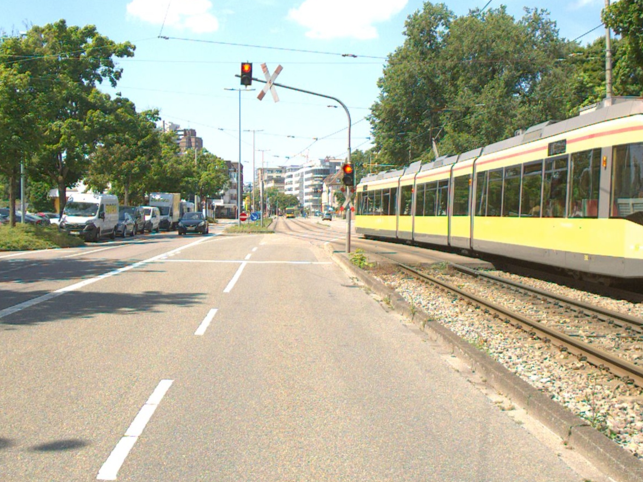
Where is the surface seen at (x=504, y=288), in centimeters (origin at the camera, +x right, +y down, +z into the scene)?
(383, 96, 1873)

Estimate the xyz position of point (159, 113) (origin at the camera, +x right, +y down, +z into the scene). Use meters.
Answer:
(-13.38, -10.10, 72.67)

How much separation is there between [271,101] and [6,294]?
1594 cm

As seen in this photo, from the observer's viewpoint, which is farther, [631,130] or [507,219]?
[507,219]

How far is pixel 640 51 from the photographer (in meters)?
28.3

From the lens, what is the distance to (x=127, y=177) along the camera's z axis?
7187 centimetres

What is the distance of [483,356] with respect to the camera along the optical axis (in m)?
9.21

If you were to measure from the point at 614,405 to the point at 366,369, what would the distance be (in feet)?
7.80

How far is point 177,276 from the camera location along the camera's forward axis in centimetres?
2101

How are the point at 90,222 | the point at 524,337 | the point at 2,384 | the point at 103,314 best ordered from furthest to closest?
the point at 90,222 > the point at 103,314 > the point at 524,337 > the point at 2,384

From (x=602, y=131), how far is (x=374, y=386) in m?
10.3

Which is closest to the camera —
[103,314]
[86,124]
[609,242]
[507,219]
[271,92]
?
[103,314]

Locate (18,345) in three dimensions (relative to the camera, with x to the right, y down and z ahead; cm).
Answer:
(-343, 112, 997)

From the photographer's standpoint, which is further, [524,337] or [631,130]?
[631,130]

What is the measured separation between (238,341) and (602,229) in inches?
335

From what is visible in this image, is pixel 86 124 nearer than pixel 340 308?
No

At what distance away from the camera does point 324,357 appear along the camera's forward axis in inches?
381

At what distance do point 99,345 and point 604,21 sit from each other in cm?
2343

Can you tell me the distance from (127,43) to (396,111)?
2930 cm

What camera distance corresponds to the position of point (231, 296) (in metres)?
16.4

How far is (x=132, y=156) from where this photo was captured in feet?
234

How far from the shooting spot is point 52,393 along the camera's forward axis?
293 inches

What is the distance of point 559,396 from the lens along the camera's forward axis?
7.60 m
